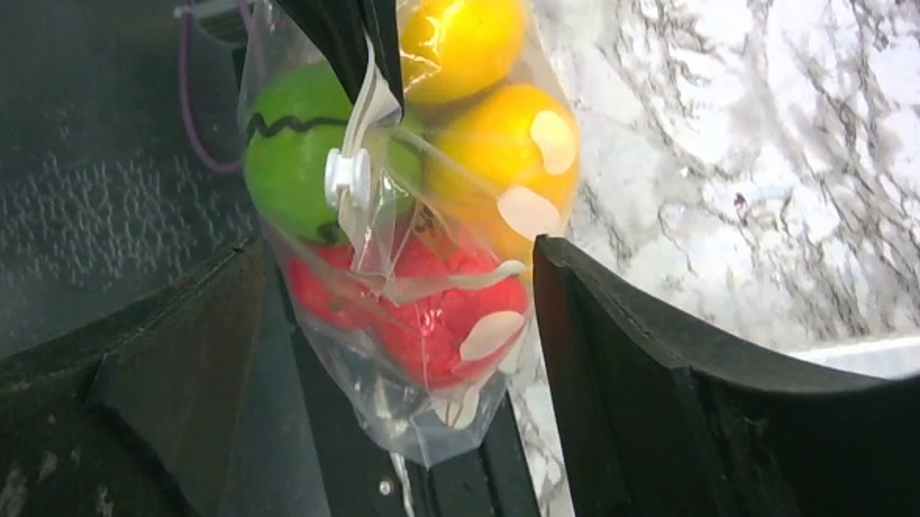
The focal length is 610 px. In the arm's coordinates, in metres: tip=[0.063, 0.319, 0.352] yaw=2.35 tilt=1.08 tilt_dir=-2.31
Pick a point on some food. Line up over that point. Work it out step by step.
Food: at (463, 35)
Spot straight below the gripper: (434, 269)
Error right in the picture ≈ 0.014 m
Error up in the picture ≈ 0.079 m
Picture right, in the arm's axes = (cos(yaw), sin(yaw)) = (cos(2.35), sin(2.35)) = (-0.703, 0.711)
Picture up, in the arm's axes = (-sin(yaw), cos(yaw)) = (-0.711, -0.703)
Move = error right · picture right + error up · picture up = 0.014 · (-0.703, 0.711) + 0.079 · (-0.711, -0.703) = (-0.066, -0.046) m
New position = tip + move = (0.063, 0.319) + (-0.066, -0.046) = (-0.003, 0.273) m
Distance to move = √((-0.066)² + (-0.046)²) = 0.080 m
Lined up already (within 0.02 m)? 0.080 ≥ 0.02, so no
